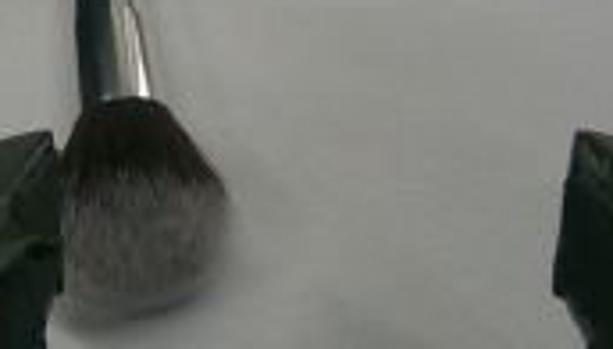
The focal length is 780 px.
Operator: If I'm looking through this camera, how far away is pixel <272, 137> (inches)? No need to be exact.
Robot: It's about 7 inches away.
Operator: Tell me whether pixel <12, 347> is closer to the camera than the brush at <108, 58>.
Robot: yes
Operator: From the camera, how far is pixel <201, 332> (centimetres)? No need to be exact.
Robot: It's 15 centimetres away.
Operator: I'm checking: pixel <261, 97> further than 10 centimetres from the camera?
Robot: yes
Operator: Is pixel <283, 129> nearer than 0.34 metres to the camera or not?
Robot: yes
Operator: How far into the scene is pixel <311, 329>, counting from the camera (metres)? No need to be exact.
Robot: The camera is 0.15 metres from pixel <311, 329>.
